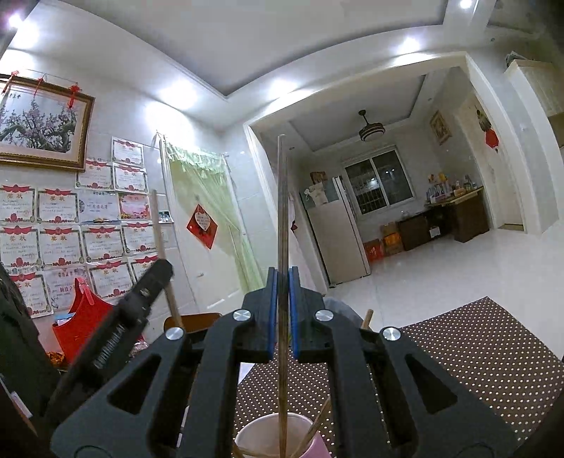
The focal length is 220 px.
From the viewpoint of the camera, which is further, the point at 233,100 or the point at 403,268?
the point at 403,268

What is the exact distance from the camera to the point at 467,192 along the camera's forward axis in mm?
2554

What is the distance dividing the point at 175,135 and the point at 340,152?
3.648m

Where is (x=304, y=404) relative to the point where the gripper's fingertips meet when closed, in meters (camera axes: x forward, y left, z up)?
(0.133, -0.034, -0.273)

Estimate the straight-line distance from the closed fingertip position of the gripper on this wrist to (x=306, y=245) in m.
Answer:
2.957

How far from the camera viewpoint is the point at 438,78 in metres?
2.190

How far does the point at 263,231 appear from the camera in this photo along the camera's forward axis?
229.0 centimetres

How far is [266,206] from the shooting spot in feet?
7.519

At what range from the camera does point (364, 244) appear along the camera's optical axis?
431.3cm

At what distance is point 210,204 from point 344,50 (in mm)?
2055

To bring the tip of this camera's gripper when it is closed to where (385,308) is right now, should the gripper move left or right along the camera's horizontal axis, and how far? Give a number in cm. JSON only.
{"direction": "right", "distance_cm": 105.1}

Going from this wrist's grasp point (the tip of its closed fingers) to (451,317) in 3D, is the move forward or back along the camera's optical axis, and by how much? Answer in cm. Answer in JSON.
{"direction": "forward", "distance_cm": 19.7}

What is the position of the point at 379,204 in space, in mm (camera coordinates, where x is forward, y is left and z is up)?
(4303, -2039, 294)

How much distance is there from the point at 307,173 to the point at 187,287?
360.5cm

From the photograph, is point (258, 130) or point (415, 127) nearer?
point (258, 130)

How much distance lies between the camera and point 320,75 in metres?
1.966

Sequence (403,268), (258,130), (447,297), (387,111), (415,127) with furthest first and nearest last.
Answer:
(415,127), (387,111), (403,268), (258,130), (447,297)

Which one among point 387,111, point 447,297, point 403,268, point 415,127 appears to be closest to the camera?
point 447,297

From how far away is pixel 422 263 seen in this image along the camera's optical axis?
2.730m

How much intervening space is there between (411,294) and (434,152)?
3.468 metres

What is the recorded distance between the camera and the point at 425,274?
228.1 centimetres

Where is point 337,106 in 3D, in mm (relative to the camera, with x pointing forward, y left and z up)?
(2949, -824, 1707)

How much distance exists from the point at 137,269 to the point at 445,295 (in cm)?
249.0

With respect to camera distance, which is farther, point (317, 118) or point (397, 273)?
point (317, 118)

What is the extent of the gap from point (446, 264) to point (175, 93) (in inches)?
143.45

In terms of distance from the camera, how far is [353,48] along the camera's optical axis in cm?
159.0

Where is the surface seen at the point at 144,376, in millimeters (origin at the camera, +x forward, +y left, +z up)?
(47, 47, -53)
